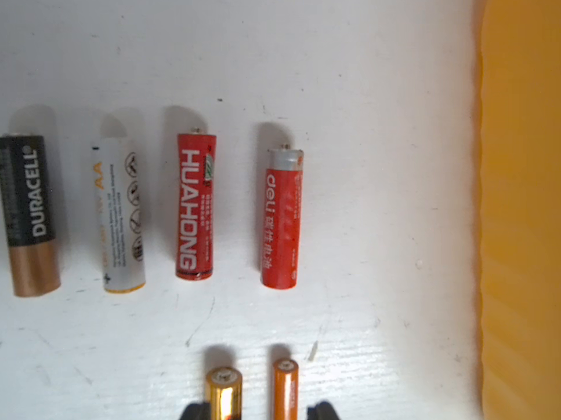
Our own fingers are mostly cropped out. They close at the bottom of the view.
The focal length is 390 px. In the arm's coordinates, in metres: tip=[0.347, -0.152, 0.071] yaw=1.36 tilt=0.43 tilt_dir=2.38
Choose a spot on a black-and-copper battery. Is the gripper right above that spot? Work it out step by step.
Black-and-copper battery: pixel (222, 382)
Going straight down, the gripper lands at: (227, 321)
Gap right in the image ≈ -0.003 m
Gap up in the image ≈ -0.018 m
Image right, in the arm's axes = (cos(yaw), sin(yaw)) = (cos(1.36), sin(1.36)) = (0.209, 0.978)
Image up, in the arm's axes = (-sin(yaw), cos(yaw)) = (-0.978, 0.209)
Move = gap right × image right + gap up × image up = -0.003 × (0.209, 0.978) + (-0.018) × (-0.978, 0.209) = (0.017, -0.007) m
Goal = tip + move = (0.347, -0.152) + (0.017, -0.007) = (0.364, -0.159) m
Distance to move = √(0.017² + (-0.007)²) = 0.018 m
Lined up (within 0.02 m)? 0.018 < 0.02, so yes
